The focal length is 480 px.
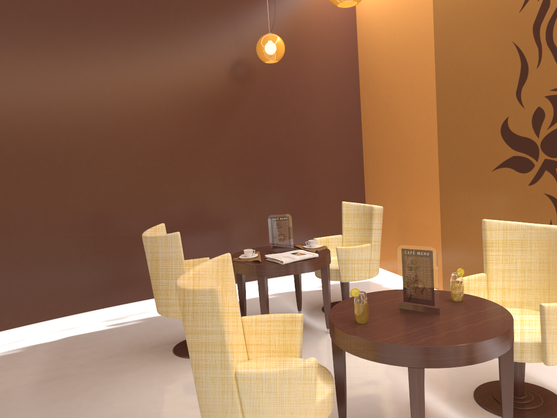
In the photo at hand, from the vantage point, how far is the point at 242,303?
4377mm

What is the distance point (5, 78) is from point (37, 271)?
5.90ft

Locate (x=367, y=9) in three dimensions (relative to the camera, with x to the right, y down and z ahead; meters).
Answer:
(1.03, -2.31, 5.59)

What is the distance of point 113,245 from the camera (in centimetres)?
496

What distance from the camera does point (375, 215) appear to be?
14.2ft

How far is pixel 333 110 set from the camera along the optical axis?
5854mm

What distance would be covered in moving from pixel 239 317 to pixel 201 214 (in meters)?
2.99

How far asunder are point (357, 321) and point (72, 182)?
3503 mm

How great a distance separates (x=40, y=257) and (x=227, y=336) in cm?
343

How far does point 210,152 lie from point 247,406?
3.80m

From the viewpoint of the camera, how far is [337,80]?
19.2ft

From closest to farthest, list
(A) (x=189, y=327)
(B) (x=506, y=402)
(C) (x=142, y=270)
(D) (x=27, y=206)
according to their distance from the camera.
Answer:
(A) (x=189, y=327) < (B) (x=506, y=402) < (D) (x=27, y=206) < (C) (x=142, y=270)

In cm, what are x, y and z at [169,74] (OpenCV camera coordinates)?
(-116, -143, 514)

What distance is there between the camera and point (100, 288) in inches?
193

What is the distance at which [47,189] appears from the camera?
4.61 metres

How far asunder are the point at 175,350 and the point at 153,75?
9.28 feet

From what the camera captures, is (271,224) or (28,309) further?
(28,309)

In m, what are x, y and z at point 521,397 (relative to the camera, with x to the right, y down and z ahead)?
(1.39, 1.08, 2.77)

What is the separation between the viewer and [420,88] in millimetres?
4752

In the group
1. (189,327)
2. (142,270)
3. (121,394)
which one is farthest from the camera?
(142,270)

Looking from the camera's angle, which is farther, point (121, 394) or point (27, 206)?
point (27, 206)

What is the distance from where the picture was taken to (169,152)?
5184mm

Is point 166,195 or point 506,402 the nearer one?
point 506,402
